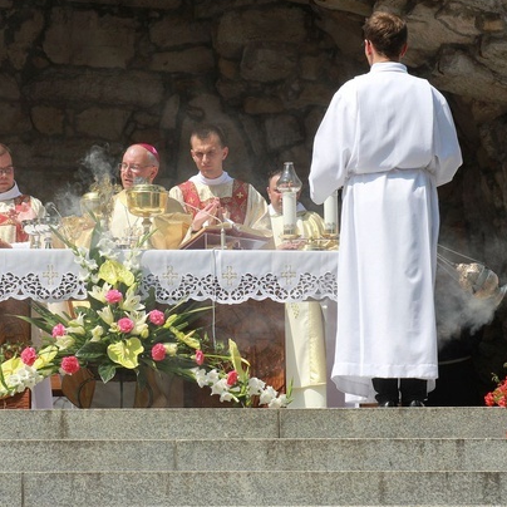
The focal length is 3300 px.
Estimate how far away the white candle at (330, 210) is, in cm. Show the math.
Endpoints: (333, 191), (334, 234)
Real size: about 22.8 cm
Size in pixels = sqrt((334 - 333)^2 + (234 - 191)^2) = 43 px
Depth = focal length * real size / size in pixels = 3300 * 22.8 / 43 = 1749.8 cm
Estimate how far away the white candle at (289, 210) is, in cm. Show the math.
Endpoints: (289, 191), (290, 234)
Real size: about 22.6 cm
Size in pixels = sqrt((290 - 289)^2 + (234 - 191)^2) = 43 px
Depth = focal length * real size / size in pixels = 3300 * 22.6 / 43 = 1734.4 cm
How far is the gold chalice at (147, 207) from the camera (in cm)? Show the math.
Endpoints: (147, 181), (147, 233)
Real size: about 27.1 cm
Size in pixels = 233 - 181 = 52 px
Depth = focal length * real size / size in pixels = 3300 * 27.1 / 52 = 1719.8 cm
